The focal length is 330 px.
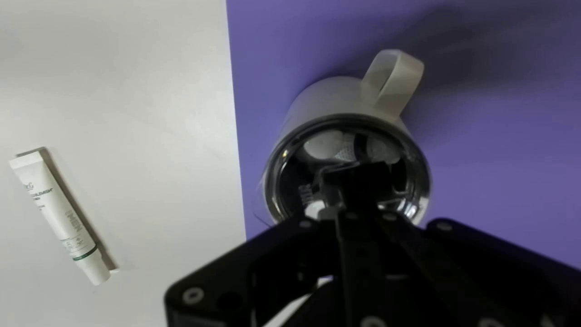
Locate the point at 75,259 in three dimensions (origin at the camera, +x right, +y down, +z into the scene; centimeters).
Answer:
(-21.0, 9.1, 32.2)

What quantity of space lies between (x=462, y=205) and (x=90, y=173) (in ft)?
1.07

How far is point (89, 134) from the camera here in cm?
28.4

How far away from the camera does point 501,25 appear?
0.22 meters

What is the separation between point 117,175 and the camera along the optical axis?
0.985 feet

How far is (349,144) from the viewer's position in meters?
0.17

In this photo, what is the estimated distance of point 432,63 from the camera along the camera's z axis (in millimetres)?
232

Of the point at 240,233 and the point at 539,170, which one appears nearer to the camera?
the point at 539,170

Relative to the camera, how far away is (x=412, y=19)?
221 millimetres

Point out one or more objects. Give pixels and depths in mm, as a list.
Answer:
- looped handle [401,86]: 160 mm
- glossy dark lid [334,145]: 171 mm
- white tube [56,213]: 306 mm

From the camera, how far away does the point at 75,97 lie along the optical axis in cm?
27.1

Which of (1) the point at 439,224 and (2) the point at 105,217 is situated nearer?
(1) the point at 439,224

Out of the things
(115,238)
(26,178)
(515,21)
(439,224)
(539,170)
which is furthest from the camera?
(115,238)

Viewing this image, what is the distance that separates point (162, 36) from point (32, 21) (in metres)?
0.10

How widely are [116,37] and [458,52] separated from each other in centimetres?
24.5

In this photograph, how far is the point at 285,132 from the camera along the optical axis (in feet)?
0.57

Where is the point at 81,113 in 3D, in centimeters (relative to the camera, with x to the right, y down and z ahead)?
(-17.5, -4.3, 27.7)

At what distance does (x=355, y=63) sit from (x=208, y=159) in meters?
0.14
